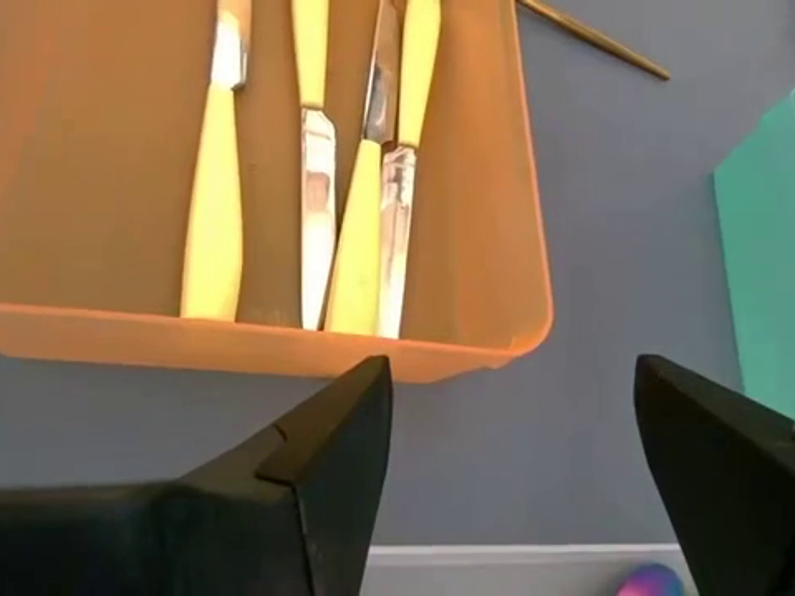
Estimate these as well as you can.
Which way, left or right, should you tell someone standing behind the camera and facing the same way to turn so the orange tray located at 70,80 is straight ahead?
Left.

If this image were rotated 180 degrees, which side of the gripper would the yellow-handled knife located at 214,225 be on, left or right?
Right.

